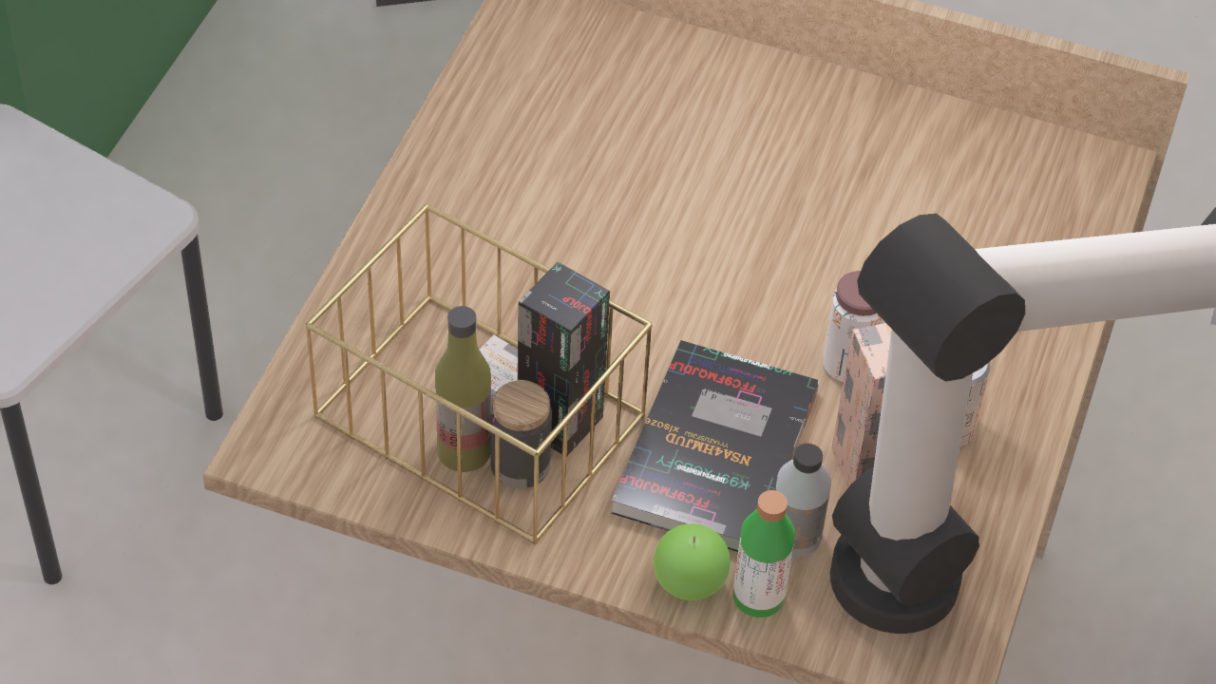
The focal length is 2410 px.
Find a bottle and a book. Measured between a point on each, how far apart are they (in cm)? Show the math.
Bottle: at (764, 557), depth ≈ 247.9 cm
Book: at (713, 442), depth ≈ 268.3 cm
Offset in the image plane ≈ 11.8 cm
Depth offset = 268.3 − 247.9 = 20.4 cm
Distance = √(offset in the image plane² + depth offset²) = √(11.8² + 20.4²) = 23.6 cm
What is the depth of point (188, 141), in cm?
422.2
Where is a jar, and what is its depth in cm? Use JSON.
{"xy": [524, 424], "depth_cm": 257.1}
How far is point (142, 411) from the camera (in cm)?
383.7
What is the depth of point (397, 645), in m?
3.576
